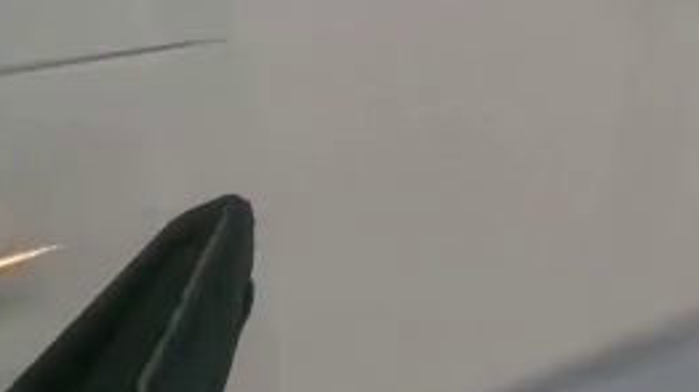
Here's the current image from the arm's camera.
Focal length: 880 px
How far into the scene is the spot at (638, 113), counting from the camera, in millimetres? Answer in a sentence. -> The estimated depth of the spot at (638, 113) from the camera is 816 millimetres.
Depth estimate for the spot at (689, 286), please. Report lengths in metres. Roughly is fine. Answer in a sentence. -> The spot at (689, 286) lies at roughly 1.02 metres from the camera.
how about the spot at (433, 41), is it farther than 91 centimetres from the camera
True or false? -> false
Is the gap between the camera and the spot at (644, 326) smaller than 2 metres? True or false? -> true
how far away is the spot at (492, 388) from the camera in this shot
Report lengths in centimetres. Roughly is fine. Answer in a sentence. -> From the viewpoint of this photo, the spot at (492, 388) is 95 centimetres away.
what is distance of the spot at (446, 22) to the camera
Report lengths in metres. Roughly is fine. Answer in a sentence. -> The spot at (446, 22) is at a depth of 0.67 metres.
